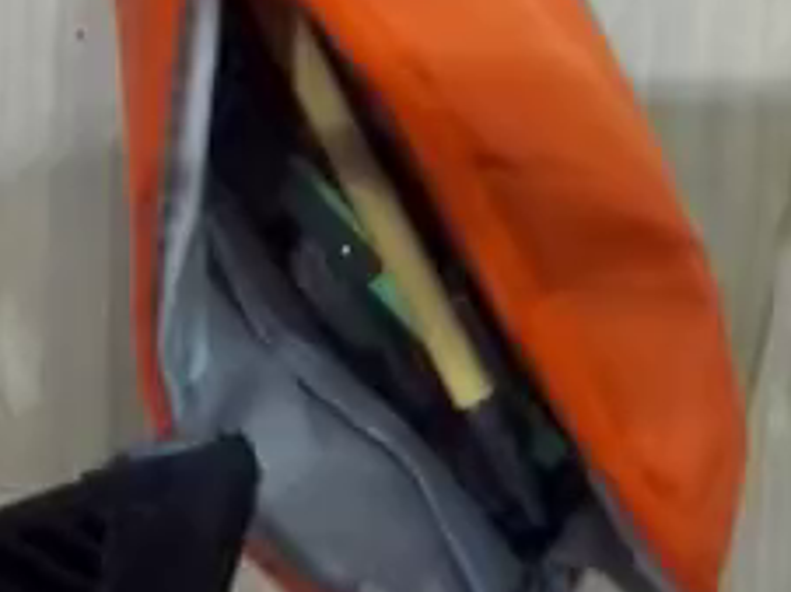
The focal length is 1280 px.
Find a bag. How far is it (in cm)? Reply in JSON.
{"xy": [523, 211], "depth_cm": 23.5}
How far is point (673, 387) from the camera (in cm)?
24.9
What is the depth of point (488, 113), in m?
0.230
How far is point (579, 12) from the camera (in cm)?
25.4
